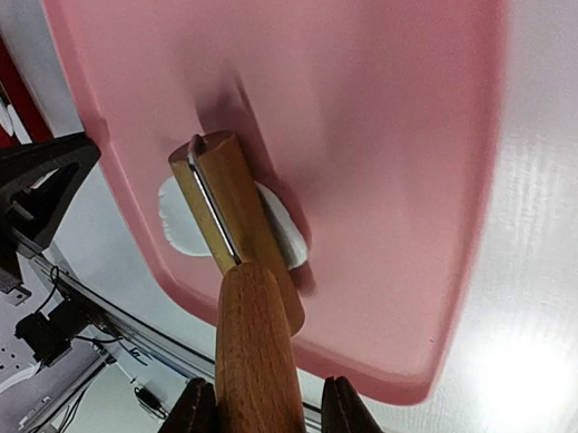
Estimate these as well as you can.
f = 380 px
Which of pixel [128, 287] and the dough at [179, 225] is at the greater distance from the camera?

pixel [128, 287]

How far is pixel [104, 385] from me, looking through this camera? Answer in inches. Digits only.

36.2

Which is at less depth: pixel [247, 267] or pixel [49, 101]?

pixel [247, 267]

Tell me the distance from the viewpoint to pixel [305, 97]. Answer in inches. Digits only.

5.1

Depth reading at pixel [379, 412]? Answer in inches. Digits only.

10.1

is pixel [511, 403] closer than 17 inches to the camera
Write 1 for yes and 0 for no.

1

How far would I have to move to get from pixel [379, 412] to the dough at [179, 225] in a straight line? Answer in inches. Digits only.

7.8

